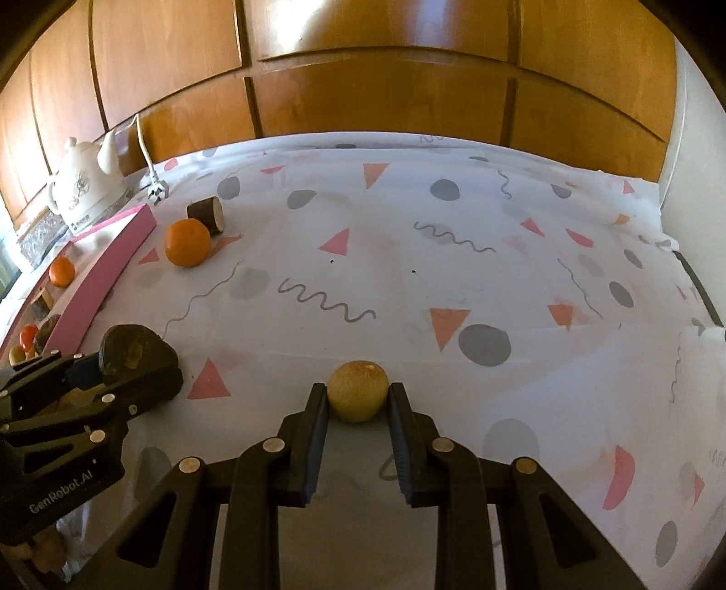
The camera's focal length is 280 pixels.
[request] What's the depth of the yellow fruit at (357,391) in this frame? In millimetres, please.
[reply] Approximately 105 millimetres.
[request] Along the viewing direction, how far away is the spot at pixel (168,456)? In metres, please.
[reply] Approximately 0.09 metres.
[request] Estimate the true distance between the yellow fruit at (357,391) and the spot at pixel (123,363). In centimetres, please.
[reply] Approximately 12 centimetres.
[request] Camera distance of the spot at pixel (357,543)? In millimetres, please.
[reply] Approximately 75 millimetres.
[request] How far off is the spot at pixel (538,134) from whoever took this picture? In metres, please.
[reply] Approximately 0.32 metres.
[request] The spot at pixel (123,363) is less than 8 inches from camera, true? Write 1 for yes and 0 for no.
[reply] 1
